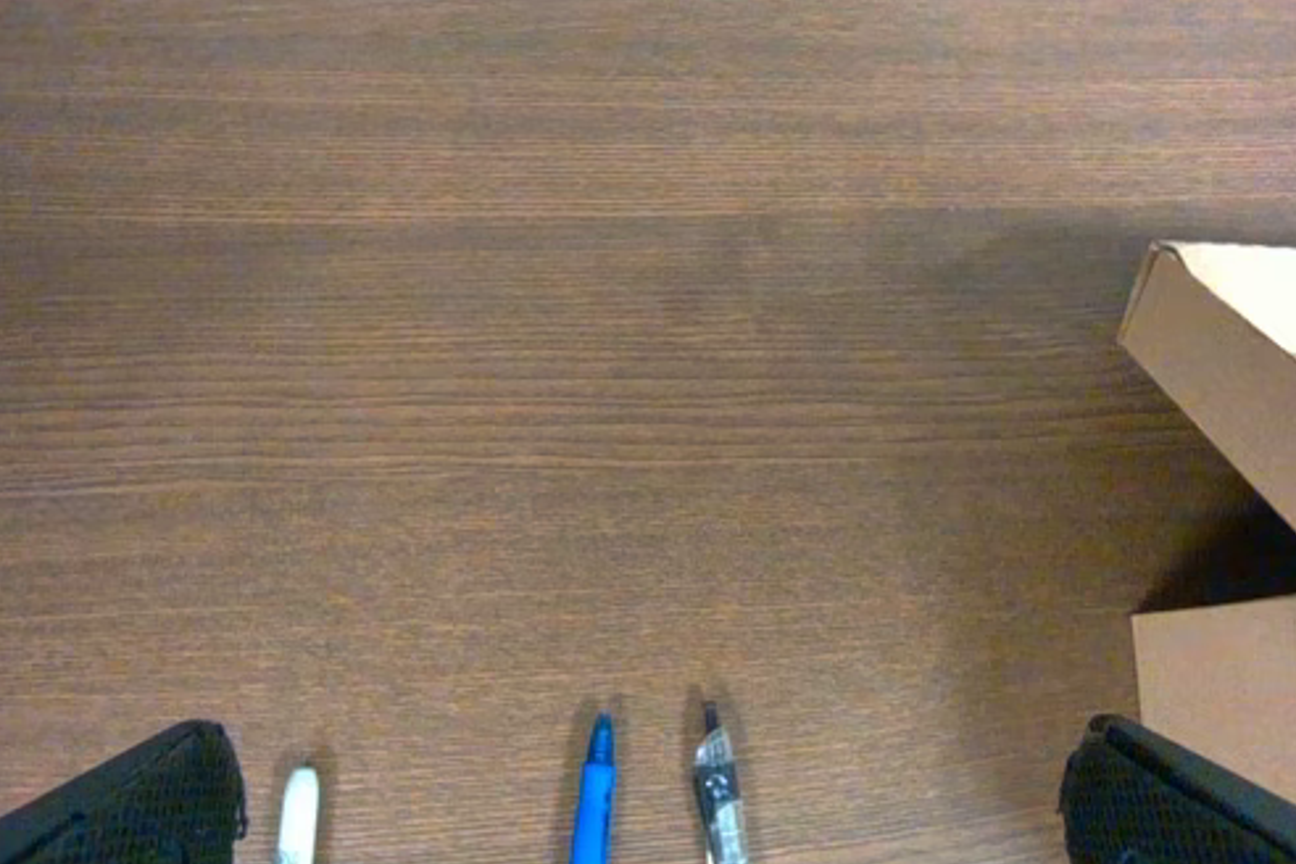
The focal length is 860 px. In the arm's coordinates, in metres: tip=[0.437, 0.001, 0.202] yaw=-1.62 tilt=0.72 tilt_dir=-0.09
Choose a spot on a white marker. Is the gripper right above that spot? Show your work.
White marker: pixel (298, 831)
Spot straight below the gripper: (643, 716)
Gap right in the image ≈ -0.111 m
Gap up in the image ≈ -0.037 m
Image right, in the arm's axes = (cos(yaw), sin(yaw)) = (cos(-1.62), sin(-1.62)) = (-0.049, -0.999)
Image up, in the arm's axes = (-sin(yaw), cos(yaw)) = (0.999, -0.049)
Move = gap right * image right + gap up * image up = -0.111 * (-0.049, -0.999) + (-0.037) * (0.999, -0.049) = (-0.032, 0.113) m
Target = tip + move = (0.437, 0.001) + (-0.032, 0.113) = (0.405, 0.114) m
Distance to move = sqrt((-0.032)^2 + 0.113^2) = 0.117 m
Lined up (within 0.02 m)? 0.117 >= 0.02, so no
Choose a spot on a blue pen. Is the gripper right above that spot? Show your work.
Blue pen: pixel (591, 838)
Spot straight below the gripper: (643, 716)
Gap right in the image ≈ -0.016 m
Gap up in the image ≈ -0.038 m
Image right, in the arm's axes = (cos(yaw), sin(yaw)) = (cos(-1.62), sin(-1.62)) = (-0.049, -0.999)
Image up, in the arm's axes = (-sin(yaw), cos(yaw)) = (0.999, -0.049)
Move = gap right * image right + gap up * image up = -0.016 * (-0.049, -0.999) + (-0.038) * (0.999, -0.049) = (-0.037, 0.018) m
Target = tip + move = (0.437, 0.001) + (-0.037, 0.018) = (0.400, 0.019) m
Distance to move = sqrt((-0.037)^2 + 0.018^2) = 0.041 m
Lined up (within 0.02 m)? 0.041 >= 0.02, so no
